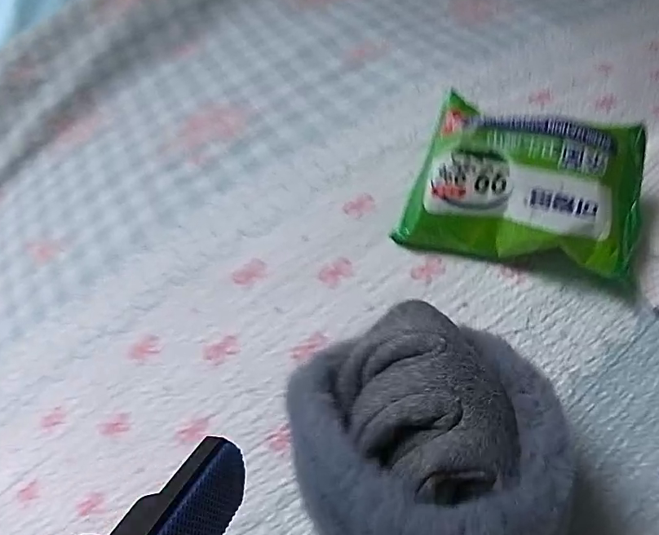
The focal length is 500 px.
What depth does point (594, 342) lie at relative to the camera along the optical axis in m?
0.189

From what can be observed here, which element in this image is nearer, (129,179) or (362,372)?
(362,372)

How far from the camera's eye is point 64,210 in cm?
28.6

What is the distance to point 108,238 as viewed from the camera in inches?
10.49

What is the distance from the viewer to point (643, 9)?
32.0 centimetres

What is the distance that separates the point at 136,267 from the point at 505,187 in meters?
0.185

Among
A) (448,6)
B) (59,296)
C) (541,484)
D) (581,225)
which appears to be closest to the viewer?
(541,484)

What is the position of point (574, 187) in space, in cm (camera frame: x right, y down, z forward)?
(9.9, -3.5, 18.7)

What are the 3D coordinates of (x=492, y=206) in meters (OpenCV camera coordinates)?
(0.068, -0.027, 0.206)

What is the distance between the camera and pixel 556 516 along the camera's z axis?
112 millimetres

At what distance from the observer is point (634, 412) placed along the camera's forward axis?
0.557 feet

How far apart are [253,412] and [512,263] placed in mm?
131

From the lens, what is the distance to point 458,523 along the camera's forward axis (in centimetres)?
11.1

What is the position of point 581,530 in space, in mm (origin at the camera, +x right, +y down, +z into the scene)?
(89, 98, 150)

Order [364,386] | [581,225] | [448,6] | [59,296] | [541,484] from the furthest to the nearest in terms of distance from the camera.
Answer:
[448,6] > [59,296] > [581,225] > [364,386] > [541,484]

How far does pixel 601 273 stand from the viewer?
7.55 inches

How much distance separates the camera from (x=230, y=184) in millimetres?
270

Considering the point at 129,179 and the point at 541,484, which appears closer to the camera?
the point at 541,484

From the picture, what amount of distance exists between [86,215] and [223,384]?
14.9cm

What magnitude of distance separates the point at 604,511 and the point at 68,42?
0.488 metres

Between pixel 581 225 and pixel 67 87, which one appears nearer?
pixel 581 225

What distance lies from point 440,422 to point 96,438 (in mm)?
164
